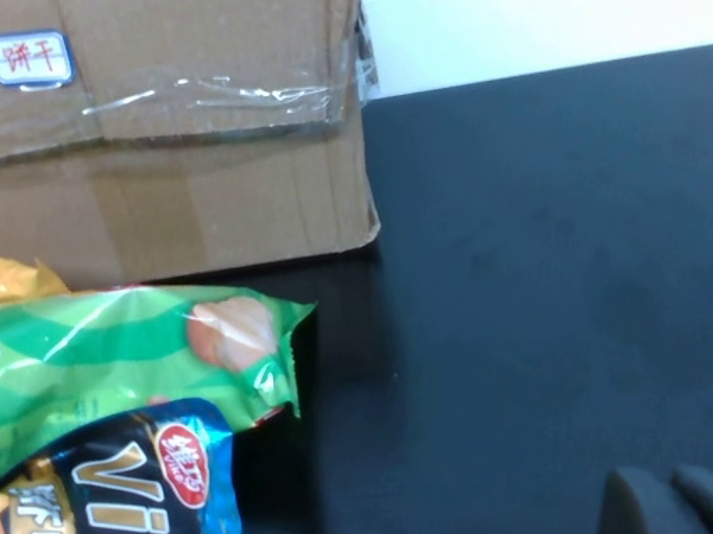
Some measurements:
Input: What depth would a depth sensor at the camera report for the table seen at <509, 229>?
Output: 48.4 cm or so.
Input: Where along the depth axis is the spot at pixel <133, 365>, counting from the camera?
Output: Close to 34.1 cm.
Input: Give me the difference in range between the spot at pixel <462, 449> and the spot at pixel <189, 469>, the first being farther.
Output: Approximately 5.1 cm.
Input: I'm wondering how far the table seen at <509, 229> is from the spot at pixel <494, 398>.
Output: Best guess: 13.2 cm.
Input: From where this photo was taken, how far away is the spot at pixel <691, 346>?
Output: 39.6 cm from the camera.
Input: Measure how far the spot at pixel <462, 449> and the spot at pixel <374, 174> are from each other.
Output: Estimated: 23.1 cm.
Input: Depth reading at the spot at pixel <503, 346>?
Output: I'd say 40.9 cm.
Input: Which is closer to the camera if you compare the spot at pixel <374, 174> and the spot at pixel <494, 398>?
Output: Should be the spot at pixel <494, 398>.
